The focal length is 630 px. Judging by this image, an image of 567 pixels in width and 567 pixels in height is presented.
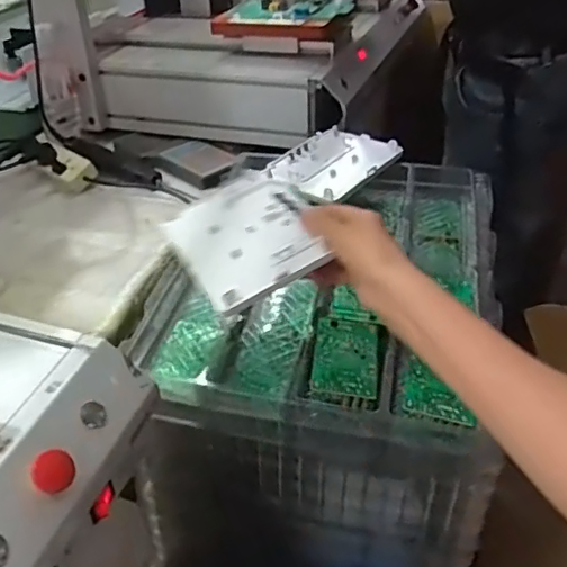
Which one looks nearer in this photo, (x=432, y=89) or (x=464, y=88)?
(x=464, y=88)

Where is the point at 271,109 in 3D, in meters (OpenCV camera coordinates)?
(-0.020, -0.278, 1.007)

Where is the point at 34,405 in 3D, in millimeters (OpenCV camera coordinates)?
(-186, 91, 456)

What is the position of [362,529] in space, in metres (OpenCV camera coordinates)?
(0.078, 0.245, 0.633)

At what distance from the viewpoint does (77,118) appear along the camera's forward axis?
1.099 m

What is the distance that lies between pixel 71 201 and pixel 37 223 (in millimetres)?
66

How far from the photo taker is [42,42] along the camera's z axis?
98.5cm

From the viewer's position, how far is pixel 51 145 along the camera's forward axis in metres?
1.021

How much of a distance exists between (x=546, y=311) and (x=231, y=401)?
0.784 meters

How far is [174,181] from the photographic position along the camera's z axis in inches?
39.16

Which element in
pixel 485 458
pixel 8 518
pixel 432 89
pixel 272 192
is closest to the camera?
pixel 8 518

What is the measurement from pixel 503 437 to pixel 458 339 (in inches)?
2.95

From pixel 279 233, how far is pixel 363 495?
26.5cm

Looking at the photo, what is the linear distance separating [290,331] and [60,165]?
536mm

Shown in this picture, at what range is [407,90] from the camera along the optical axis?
1.437 meters

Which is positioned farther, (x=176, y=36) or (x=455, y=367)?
(x=176, y=36)

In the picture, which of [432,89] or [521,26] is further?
[432,89]

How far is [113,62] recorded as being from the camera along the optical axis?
110.1cm

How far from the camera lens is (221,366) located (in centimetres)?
65.0

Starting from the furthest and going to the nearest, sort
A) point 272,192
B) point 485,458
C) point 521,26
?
point 521,26, point 272,192, point 485,458

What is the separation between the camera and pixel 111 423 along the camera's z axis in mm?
482

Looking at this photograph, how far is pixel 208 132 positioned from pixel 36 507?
2.599 ft

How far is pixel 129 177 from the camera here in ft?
3.277
